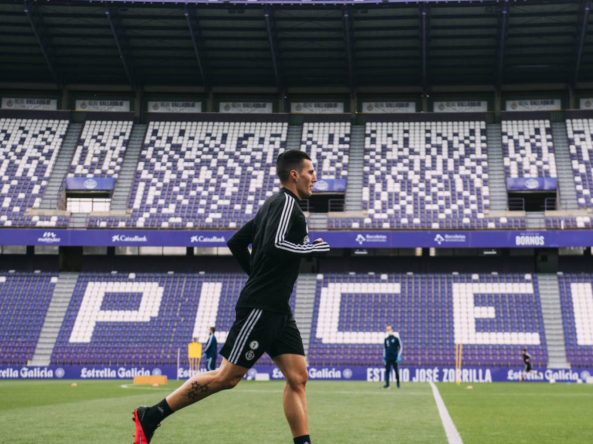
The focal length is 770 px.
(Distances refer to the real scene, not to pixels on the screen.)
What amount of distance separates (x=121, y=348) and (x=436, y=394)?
1811 centimetres

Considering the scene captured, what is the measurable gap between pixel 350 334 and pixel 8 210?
61.8 feet

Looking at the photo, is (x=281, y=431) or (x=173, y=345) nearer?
(x=281, y=431)

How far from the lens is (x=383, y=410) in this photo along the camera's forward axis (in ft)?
48.7

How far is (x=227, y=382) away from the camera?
6472mm

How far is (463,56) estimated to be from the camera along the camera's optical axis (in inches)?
1621

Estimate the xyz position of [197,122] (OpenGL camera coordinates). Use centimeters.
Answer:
(-584, 587, -4518)

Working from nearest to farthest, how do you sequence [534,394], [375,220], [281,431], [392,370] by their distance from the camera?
[281,431], [534,394], [392,370], [375,220]

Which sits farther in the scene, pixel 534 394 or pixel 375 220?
pixel 375 220

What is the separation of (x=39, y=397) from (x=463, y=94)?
105 feet

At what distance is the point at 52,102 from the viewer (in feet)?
149

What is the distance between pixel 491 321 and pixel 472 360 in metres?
2.59

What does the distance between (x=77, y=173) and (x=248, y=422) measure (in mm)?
32041

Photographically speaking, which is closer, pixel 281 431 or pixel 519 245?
pixel 281 431

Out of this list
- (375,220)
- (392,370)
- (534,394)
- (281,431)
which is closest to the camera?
(281,431)

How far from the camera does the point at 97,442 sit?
9.36 metres

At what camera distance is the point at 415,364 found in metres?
34.0

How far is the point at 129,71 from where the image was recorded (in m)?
42.7

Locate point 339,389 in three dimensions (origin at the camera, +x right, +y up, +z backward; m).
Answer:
(1.35, -5.30, -24.07)

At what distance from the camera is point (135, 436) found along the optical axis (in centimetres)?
648

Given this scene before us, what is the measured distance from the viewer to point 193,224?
39506 millimetres

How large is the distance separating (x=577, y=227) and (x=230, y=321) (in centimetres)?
1766

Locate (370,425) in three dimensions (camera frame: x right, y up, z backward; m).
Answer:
(1.14, -3.12, -11.67)
